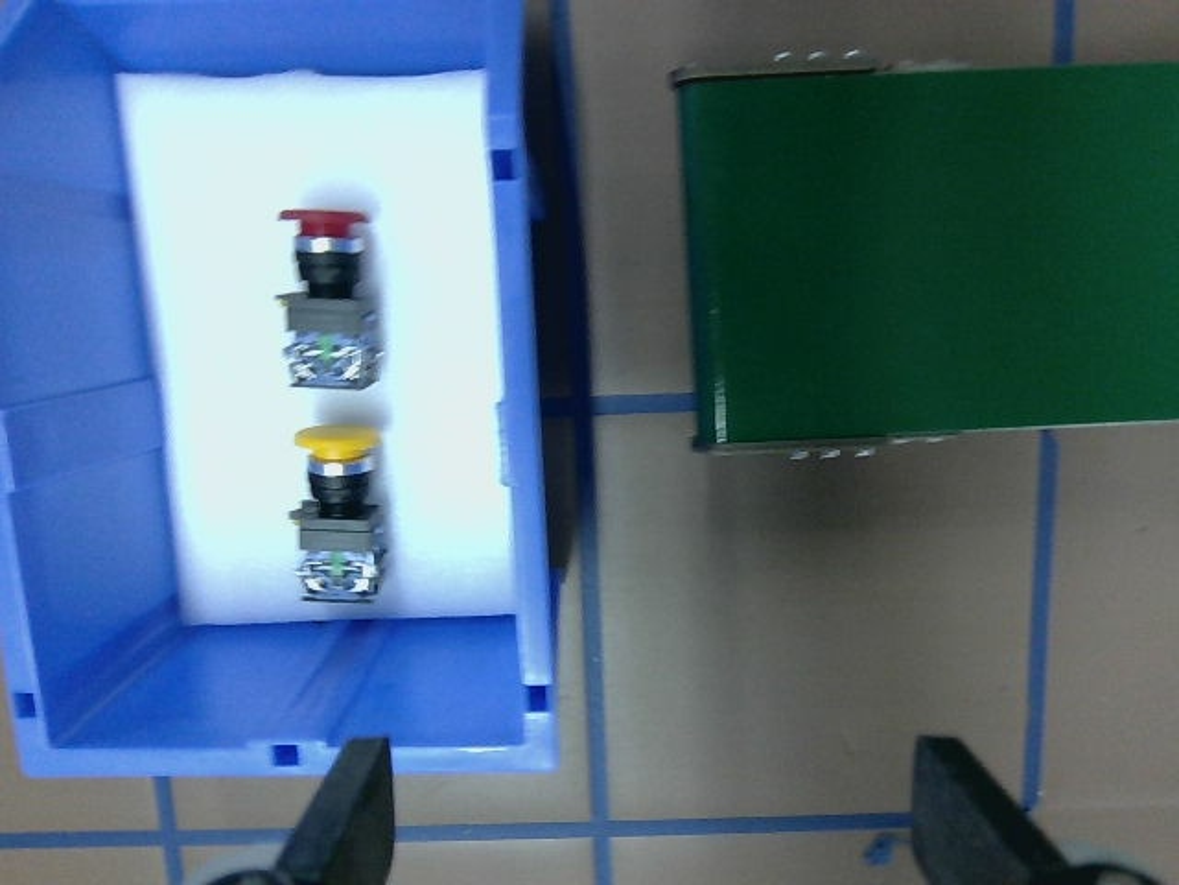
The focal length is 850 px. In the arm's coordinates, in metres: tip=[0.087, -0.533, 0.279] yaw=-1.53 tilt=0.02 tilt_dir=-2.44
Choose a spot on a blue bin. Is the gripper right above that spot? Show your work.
Blue bin: at (124, 690)
Where the gripper would land: (615, 486)
Gap right in the picture ≈ -0.213 m
Gap up in the picture ≈ -0.066 m
Picture right, in the arm's axes = (cos(yaw), sin(yaw)) = (cos(-1.53), sin(-1.53)) = (0.041, -0.999)
Picture up, in the arm's axes = (-sin(yaw), cos(yaw)) = (0.999, 0.041)
Move = gap right × picture right + gap up × picture up = -0.213 × (0.041, -0.999) + (-0.066) × (0.999, 0.041) = (-0.075, 0.210) m
Goal = tip + move = (0.087, -0.533) + (-0.075, 0.210) = (0.012, -0.323) m
Distance to move = √((-0.075)² + 0.210²) = 0.223 m
Lined up (within 0.02 m)? 0.223 ≥ 0.02, so no
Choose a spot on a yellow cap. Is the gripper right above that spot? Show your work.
Yellow cap: at (328, 441)
Where the gripper would land: (615, 486)
Gap right in the picture ≈ -0.128 m
Gap up in the picture ≈ 0.034 m
Picture right, in the arm's axes = (cos(yaw), sin(yaw)) = (cos(-1.53), sin(-1.53)) = (0.041, -0.999)
Picture up, in the arm's axes = (-sin(yaw), cos(yaw)) = (0.999, 0.041)
Move = gap right × picture right + gap up × picture up = -0.128 × (0.041, -0.999) + 0.034 × (0.999, 0.041) = (0.029, 0.129) m
Goal = tip + move = (0.087, -0.533) + (0.029, 0.129) = (0.116, -0.404) m
Distance to move = √(0.029² + 0.129²) = 0.132 m
Lined up (within 0.02 m)? 0.132 ≥ 0.02, so no
